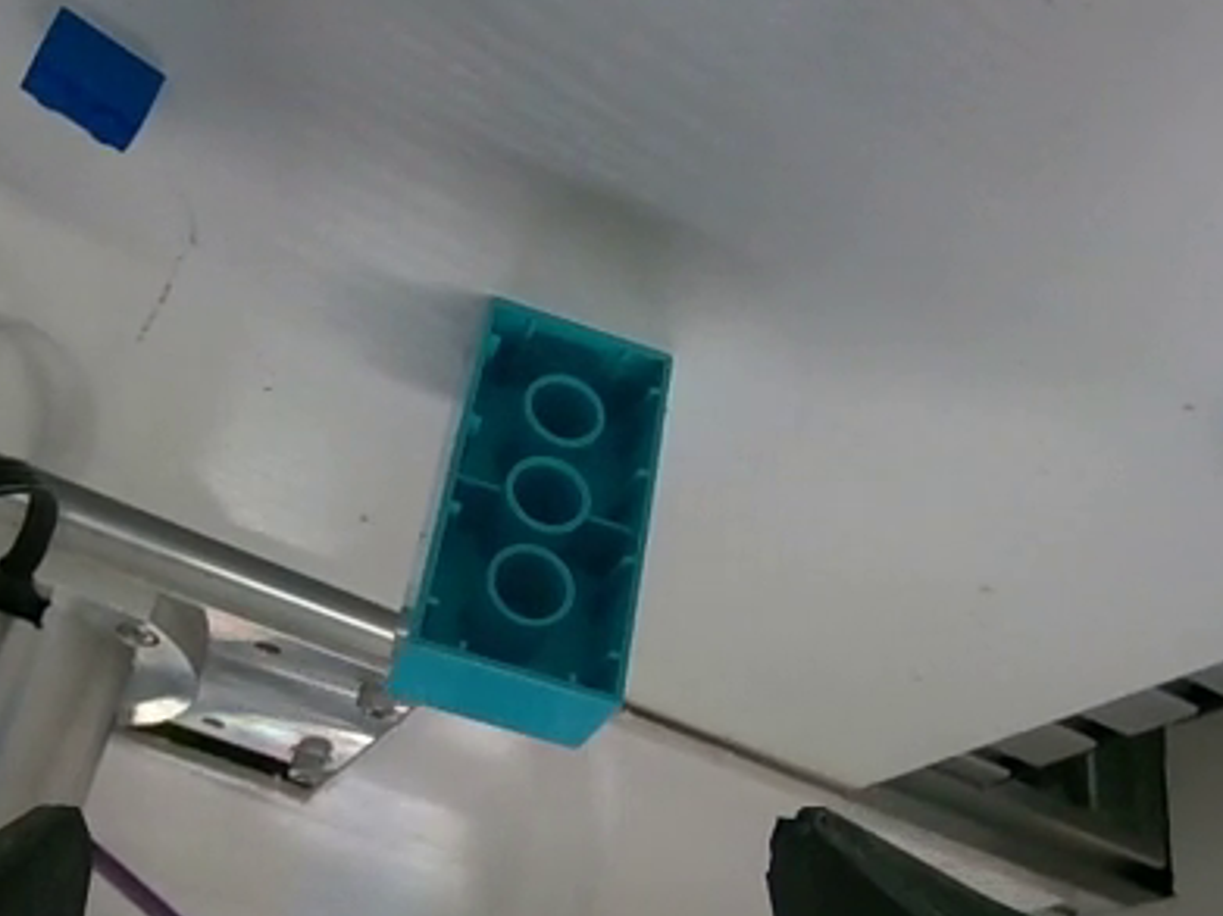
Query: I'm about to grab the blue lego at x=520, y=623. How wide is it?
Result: 3.1 cm
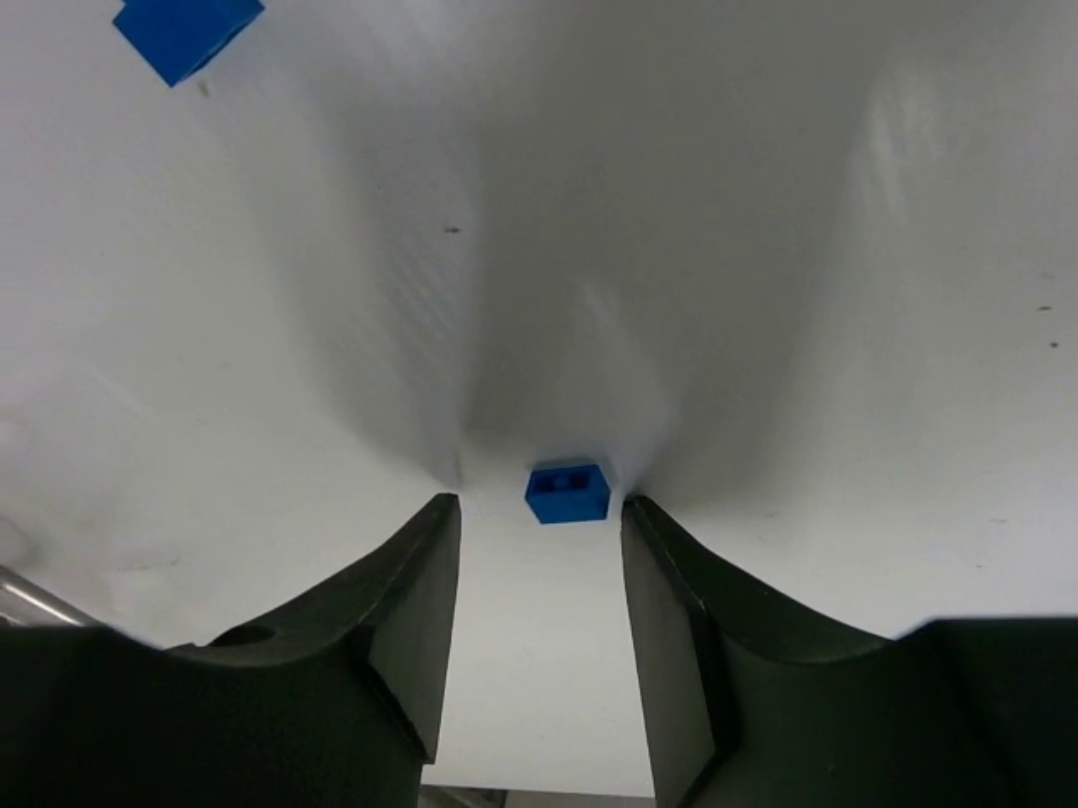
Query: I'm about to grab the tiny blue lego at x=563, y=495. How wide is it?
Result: 1.1 cm
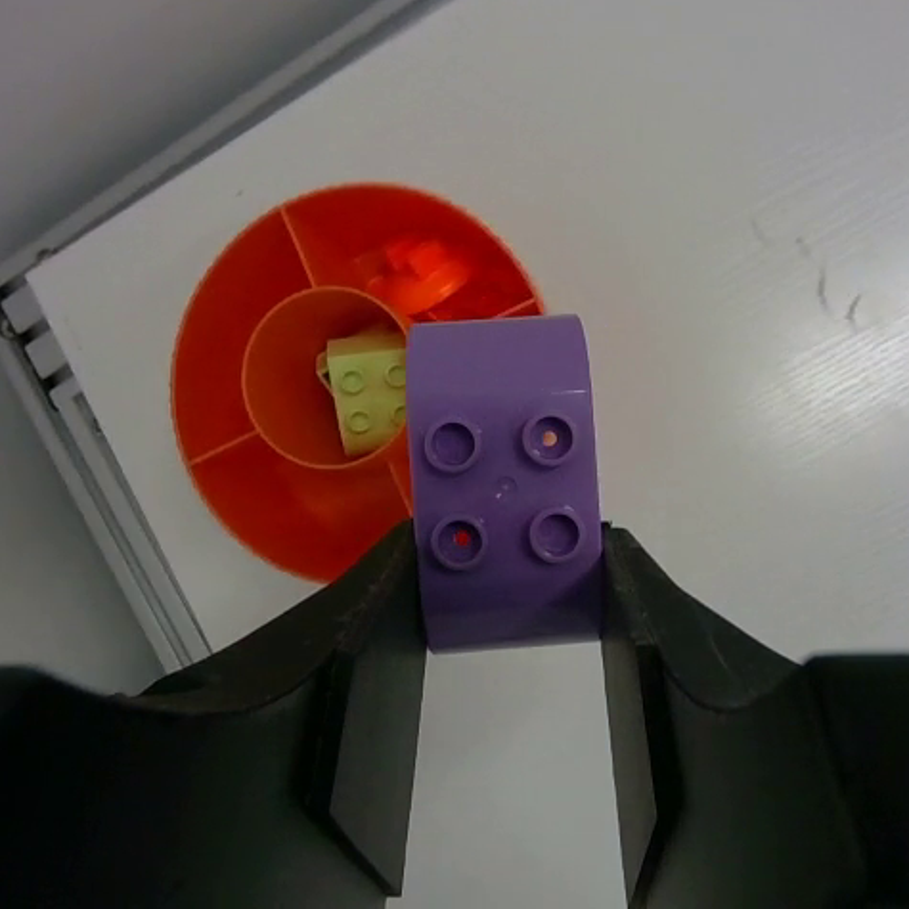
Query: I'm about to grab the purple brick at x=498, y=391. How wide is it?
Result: 3.1 cm
